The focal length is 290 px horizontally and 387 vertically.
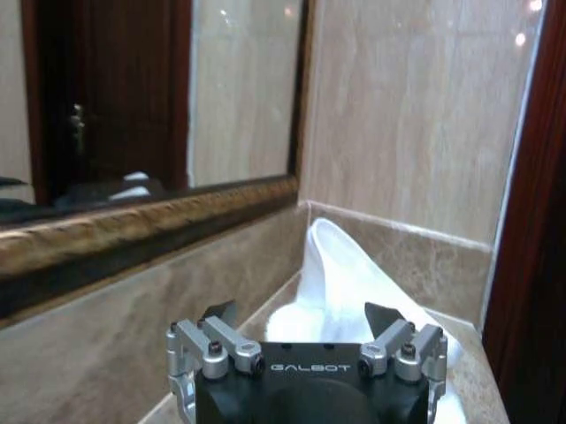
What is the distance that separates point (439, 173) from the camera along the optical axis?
0.547 meters

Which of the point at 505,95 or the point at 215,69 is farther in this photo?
the point at 215,69

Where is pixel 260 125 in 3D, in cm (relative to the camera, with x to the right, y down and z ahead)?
(-6.6, -14.9, 62.6)

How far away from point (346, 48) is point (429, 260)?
14.06 inches

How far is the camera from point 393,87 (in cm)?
56.6

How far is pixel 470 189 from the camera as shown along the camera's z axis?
529mm

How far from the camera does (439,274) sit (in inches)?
21.46

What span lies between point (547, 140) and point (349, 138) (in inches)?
12.71

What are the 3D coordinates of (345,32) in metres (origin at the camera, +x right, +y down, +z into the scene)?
(0.111, -0.286, 0.592)

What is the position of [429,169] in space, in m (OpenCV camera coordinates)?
(0.264, -0.070, 0.553)

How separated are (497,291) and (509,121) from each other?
22.3 cm

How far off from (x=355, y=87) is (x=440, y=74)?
15.6cm

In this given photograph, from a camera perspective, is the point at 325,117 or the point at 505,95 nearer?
the point at 505,95

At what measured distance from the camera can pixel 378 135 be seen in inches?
22.95

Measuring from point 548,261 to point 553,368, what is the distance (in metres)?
0.145

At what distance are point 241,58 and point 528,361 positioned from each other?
706 millimetres

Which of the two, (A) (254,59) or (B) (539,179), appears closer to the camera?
(B) (539,179)

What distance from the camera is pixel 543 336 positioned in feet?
1.634

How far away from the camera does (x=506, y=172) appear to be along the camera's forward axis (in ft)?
1.665

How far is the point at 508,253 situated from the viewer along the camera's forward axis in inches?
20.00

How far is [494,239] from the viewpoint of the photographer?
519 mm
